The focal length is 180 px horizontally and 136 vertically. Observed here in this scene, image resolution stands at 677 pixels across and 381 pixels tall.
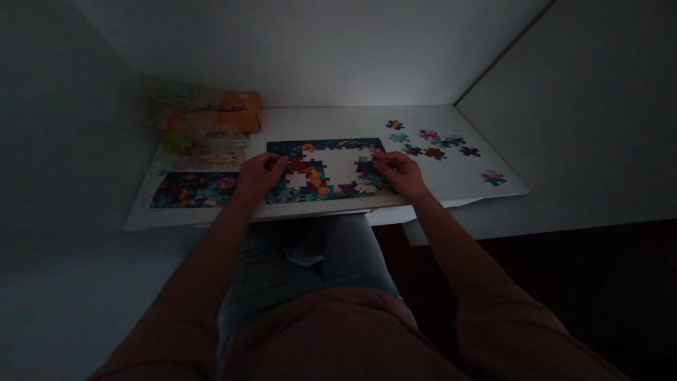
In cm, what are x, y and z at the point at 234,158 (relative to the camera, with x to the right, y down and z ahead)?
(-25.1, -10.4, 42.6)

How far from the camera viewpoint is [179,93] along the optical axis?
0.398m

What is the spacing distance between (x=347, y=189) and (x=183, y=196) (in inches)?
13.59

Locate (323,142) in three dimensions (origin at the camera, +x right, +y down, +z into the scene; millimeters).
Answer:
(-40, -168, 485)

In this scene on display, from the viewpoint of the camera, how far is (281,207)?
377mm

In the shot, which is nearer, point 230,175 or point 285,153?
point 230,175

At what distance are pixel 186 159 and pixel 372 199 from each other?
44.6 cm

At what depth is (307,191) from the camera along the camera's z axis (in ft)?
1.329

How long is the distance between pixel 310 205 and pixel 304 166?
0.131 m

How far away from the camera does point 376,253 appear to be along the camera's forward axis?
517 mm

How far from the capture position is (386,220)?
2.875 feet

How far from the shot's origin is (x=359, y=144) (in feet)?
1.629

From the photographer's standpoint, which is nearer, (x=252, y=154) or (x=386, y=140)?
(x=252, y=154)

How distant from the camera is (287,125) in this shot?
499 millimetres

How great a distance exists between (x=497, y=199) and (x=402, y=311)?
41.8cm

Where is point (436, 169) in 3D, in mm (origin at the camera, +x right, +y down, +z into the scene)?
(248, -73, 489)

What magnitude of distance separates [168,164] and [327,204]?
37.7 centimetres

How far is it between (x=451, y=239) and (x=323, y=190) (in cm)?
27.0

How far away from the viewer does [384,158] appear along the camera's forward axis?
0.393 metres

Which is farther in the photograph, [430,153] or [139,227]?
[430,153]

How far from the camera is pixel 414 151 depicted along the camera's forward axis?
1.677ft
